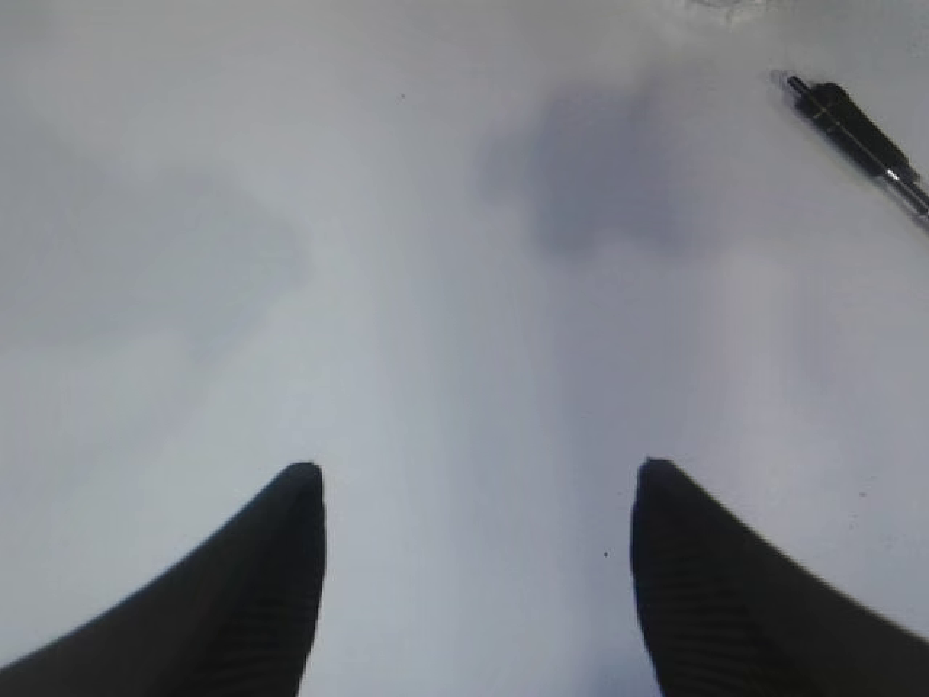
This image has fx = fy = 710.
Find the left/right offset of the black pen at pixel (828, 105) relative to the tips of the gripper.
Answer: right: 137 millimetres
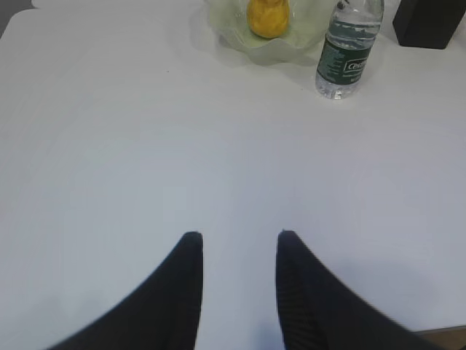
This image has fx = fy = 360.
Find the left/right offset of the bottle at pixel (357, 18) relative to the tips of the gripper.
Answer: right: 136 millimetres
